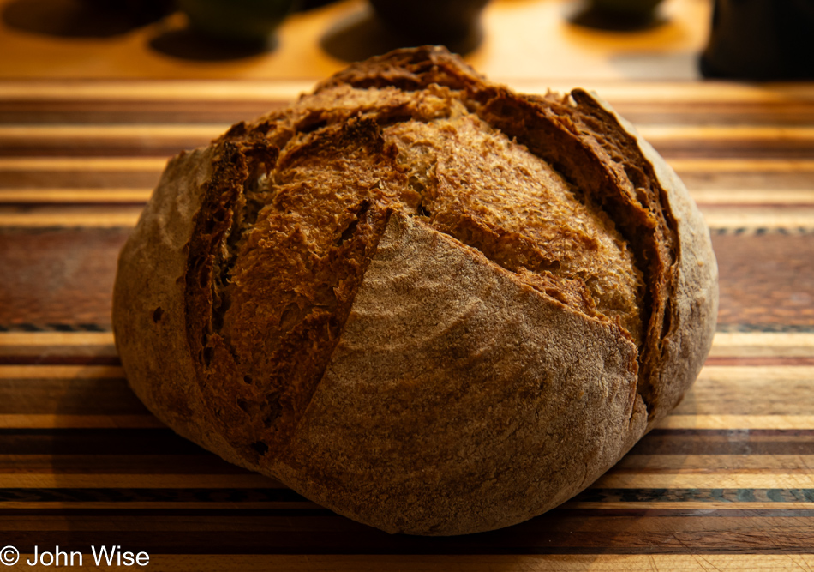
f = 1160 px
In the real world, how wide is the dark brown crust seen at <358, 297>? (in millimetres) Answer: 220 millimetres.
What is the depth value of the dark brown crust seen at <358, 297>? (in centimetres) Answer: 40.4 centimetres.
